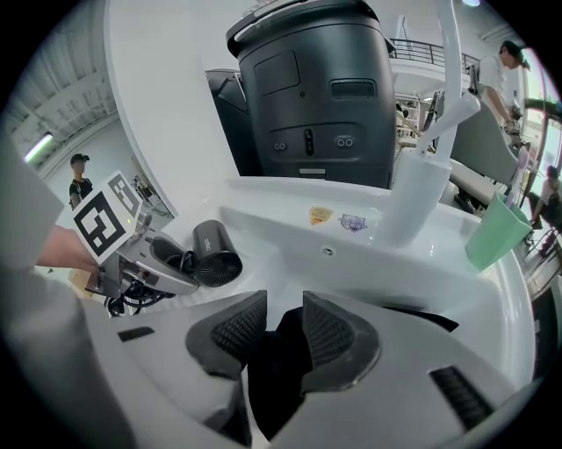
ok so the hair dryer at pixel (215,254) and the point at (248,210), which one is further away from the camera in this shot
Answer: The point at (248,210).
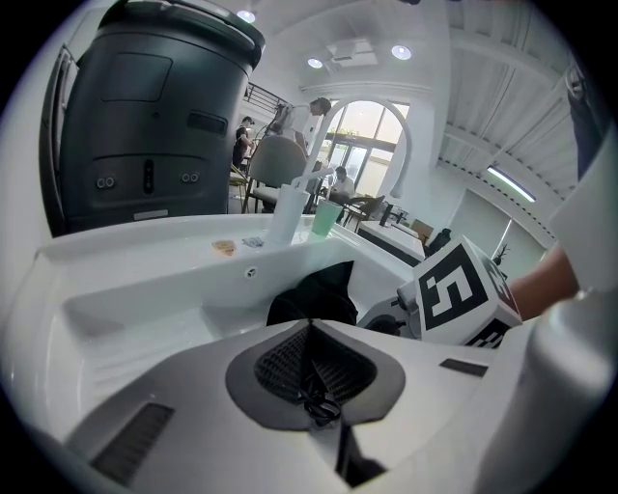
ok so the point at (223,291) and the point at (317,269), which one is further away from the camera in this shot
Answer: The point at (317,269).
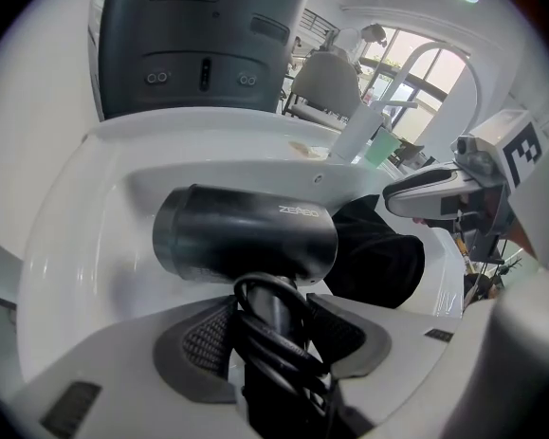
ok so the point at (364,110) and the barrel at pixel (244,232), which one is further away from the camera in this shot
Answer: The point at (364,110).
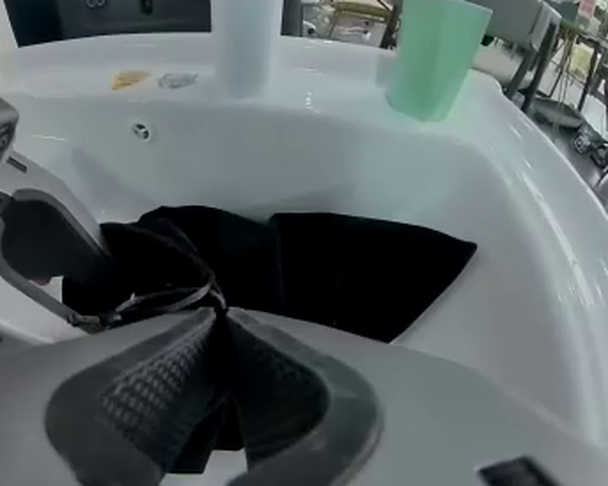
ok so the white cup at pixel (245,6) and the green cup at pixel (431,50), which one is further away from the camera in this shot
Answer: The green cup.
